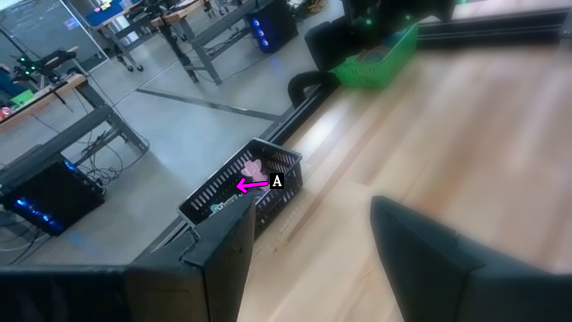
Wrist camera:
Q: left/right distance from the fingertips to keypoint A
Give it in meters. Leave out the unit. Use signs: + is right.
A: -0.086
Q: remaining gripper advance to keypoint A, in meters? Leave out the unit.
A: 0.299
